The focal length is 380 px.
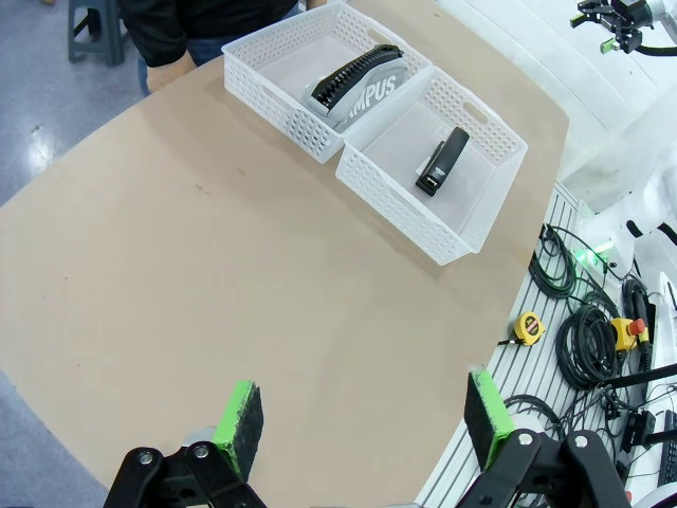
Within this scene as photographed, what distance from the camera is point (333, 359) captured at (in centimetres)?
41.2

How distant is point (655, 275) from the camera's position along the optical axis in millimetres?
937

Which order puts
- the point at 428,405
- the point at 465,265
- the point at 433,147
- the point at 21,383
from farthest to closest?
the point at 433,147
the point at 465,265
the point at 428,405
the point at 21,383

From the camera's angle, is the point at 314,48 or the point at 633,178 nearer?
the point at 314,48

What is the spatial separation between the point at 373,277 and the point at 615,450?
31.24 inches

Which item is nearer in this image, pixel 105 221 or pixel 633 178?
pixel 105 221

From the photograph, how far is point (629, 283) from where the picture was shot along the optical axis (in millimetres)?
881

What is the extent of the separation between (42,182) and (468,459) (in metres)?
0.76

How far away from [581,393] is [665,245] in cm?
142.3

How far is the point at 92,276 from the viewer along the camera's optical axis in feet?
1.17

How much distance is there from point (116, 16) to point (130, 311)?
1665mm

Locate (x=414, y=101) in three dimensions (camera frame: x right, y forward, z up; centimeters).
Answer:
(13.0, 60.9, 26.9)

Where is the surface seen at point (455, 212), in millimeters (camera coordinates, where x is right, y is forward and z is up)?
(175, 550, 69)

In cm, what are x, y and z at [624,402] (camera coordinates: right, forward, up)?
(72.0, 71.7, -36.2)

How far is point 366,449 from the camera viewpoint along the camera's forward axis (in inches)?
15.08

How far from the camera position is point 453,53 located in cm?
76.0

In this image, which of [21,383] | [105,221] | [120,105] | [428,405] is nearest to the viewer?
[21,383]

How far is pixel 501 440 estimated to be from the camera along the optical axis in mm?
100

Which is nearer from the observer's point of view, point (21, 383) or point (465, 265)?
point (21, 383)

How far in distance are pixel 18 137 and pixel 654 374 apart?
7.497ft

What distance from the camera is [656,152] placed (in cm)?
133.1

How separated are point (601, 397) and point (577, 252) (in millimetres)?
373

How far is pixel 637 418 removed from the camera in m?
0.68
